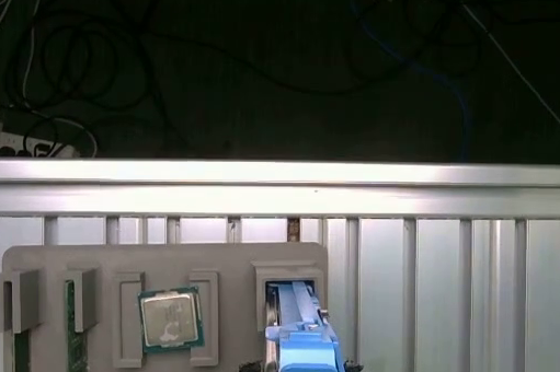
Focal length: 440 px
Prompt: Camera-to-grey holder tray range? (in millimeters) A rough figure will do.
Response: roughly 283 millimeters

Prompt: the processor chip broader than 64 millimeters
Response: no

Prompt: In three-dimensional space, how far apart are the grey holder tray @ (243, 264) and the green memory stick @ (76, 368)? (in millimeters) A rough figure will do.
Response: roughly 119 millimeters

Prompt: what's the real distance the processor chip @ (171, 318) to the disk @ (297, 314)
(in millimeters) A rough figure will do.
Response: roughly 115 millimeters

